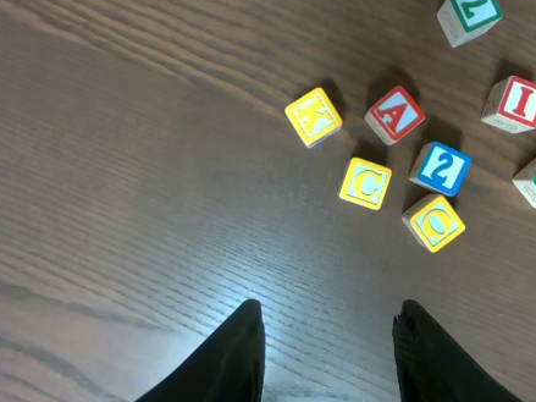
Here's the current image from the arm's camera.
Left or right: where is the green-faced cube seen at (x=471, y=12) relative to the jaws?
The green-faced cube seen at (x=471, y=12)? right.
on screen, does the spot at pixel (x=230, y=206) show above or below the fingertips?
In the photo, the spot at pixel (x=230, y=206) is above the fingertips.
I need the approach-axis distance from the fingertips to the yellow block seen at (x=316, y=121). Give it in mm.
Around 193 millimeters to go.
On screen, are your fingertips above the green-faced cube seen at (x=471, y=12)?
No.
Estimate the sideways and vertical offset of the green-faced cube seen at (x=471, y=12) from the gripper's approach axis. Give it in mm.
Move 101 millimeters to the right and 57 millimeters up.
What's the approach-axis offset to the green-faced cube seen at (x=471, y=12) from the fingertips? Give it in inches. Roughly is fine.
The green-faced cube seen at (x=471, y=12): 9 inches.
